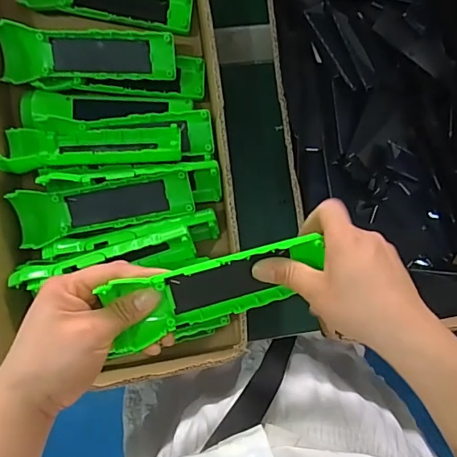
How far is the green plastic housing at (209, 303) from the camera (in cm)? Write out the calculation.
Edges: (99, 302), (325, 248)
Physical size ≈ 16.6 cm
Apparent size = sqrt((325 - 99)^2 + (302 - 248)^2) = 232 px
Focal length ≈ 470 px
Distance = focal length * physical size / apparent size = 470 * 16.6 / 232 = 33.6 cm
